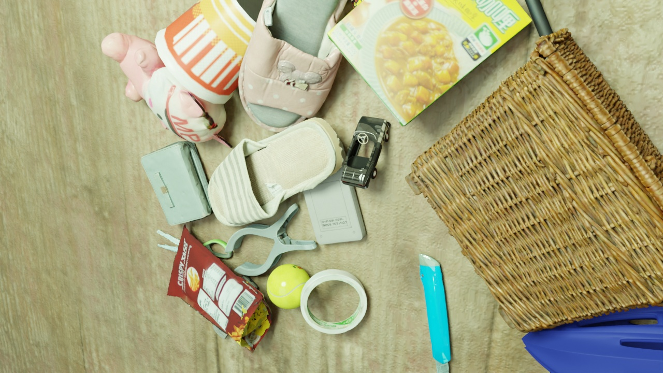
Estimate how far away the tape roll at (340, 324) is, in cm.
66.7
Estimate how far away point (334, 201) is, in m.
0.646
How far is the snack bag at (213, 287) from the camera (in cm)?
76.5
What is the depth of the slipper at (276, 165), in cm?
66.8
